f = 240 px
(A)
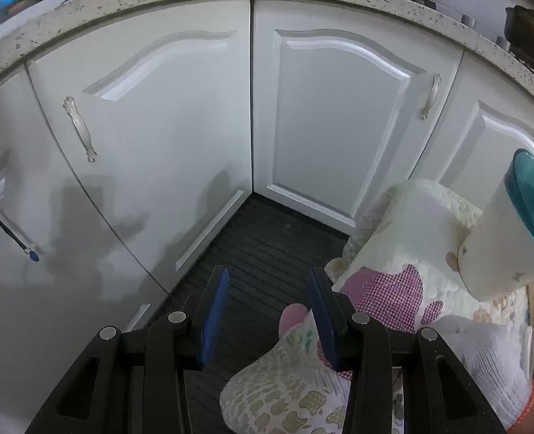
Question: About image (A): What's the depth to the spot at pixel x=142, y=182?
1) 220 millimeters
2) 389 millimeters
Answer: 2)

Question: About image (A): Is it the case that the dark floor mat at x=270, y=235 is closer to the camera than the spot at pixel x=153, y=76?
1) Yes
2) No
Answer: 2)

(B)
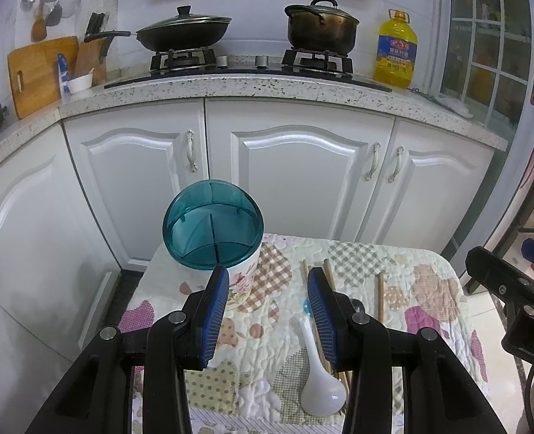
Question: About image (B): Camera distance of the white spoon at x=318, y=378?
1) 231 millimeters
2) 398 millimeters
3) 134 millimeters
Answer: 1)

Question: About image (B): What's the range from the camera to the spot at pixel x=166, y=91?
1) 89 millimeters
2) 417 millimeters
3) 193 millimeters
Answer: 2)

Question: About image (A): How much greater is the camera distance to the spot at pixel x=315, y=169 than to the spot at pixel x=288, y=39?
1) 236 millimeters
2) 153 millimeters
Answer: 1)

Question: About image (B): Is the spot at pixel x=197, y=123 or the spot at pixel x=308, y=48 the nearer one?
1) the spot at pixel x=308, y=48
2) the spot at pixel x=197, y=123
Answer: 2)

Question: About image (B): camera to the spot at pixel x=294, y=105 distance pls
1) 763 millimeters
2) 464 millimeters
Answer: 2)

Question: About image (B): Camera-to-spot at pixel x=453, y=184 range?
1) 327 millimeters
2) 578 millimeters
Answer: 2)

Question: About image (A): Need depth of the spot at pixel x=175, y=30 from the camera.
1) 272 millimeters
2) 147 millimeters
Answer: 1)

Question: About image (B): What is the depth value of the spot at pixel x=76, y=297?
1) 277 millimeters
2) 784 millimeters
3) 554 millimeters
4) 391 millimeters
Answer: 3)

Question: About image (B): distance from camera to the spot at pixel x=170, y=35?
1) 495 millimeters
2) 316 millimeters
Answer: 1)

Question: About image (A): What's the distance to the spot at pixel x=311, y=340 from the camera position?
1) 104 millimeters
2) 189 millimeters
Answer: 2)

